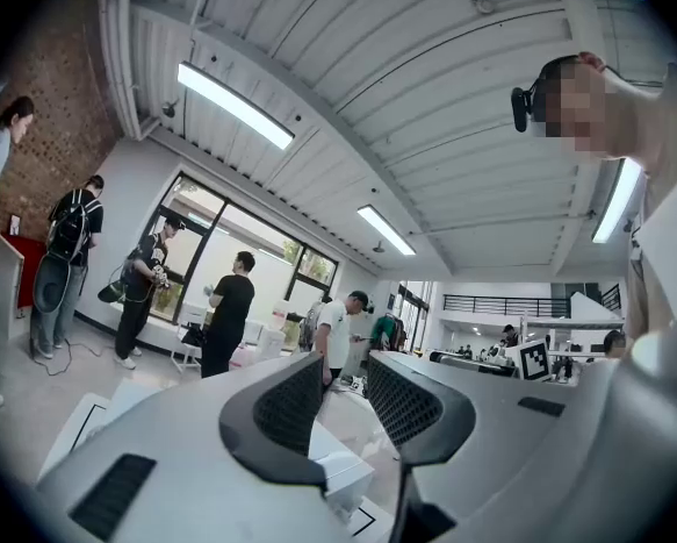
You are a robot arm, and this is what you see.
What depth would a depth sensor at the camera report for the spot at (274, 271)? 3.26 m
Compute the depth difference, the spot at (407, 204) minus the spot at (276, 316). -0.71 m
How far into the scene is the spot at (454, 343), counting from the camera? 4.04 m
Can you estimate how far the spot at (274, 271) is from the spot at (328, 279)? 1.27 m
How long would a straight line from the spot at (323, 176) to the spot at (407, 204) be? 1.10 m
